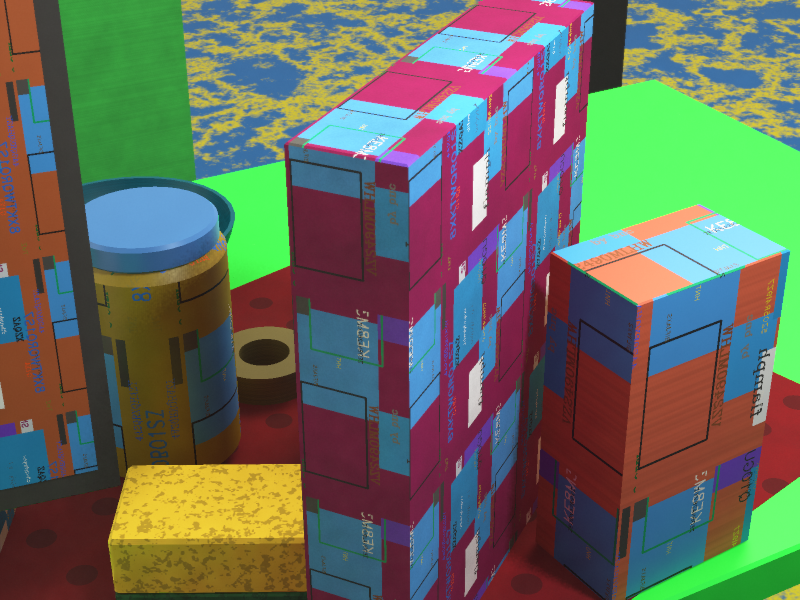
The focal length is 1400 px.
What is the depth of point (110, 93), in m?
2.082
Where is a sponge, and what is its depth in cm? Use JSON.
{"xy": [209, 533], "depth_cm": 69.1}
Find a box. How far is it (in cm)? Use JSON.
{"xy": [655, 396], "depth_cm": 65.0}
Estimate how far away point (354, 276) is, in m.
0.542
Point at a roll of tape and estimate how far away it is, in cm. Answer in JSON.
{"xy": [265, 377], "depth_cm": 85.5}
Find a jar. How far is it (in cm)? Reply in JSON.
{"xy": [165, 326], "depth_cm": 73.8}
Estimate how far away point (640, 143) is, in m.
1.214
